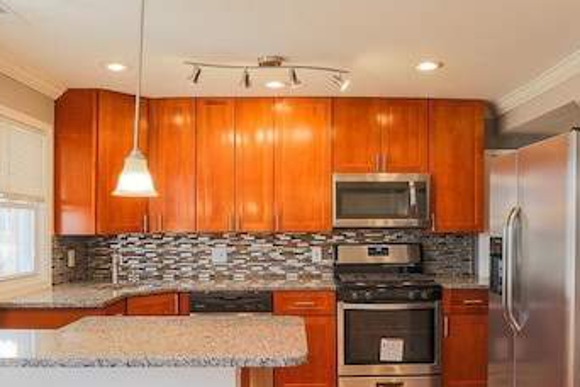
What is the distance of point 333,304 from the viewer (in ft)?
13.1

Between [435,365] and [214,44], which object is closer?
[214,44]

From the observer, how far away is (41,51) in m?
3.29

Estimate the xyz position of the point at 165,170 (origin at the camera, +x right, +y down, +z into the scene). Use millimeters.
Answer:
(-908, -158, 4350)

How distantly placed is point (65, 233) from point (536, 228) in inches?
122

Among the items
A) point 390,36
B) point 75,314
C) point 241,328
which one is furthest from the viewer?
point 75,314

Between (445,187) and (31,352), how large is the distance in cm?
312

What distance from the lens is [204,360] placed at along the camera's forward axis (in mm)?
1759

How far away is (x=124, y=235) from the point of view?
4.56 meters

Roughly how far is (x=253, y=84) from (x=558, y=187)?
2172 mm

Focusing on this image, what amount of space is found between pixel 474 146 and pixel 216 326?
2.77m

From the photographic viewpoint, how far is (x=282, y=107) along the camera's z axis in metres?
4.29

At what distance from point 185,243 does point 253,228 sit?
26.5 inches

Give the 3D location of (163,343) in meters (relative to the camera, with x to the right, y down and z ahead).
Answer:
(-0.43, 0.52, 1.96)

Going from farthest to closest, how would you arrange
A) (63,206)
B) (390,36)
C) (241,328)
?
(63,206) > (390,36) > (241,328)

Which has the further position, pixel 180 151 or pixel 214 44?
pixel 180 151

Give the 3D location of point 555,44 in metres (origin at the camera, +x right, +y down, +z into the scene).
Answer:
(1.38, -0.77, 2.92)

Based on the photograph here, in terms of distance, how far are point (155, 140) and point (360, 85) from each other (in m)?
1.57

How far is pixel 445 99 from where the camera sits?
167 inches

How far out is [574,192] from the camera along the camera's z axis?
2.27m

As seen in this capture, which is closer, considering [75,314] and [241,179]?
[75,314]

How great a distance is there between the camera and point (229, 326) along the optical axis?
2244 millimetres

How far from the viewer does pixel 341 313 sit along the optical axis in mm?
3959
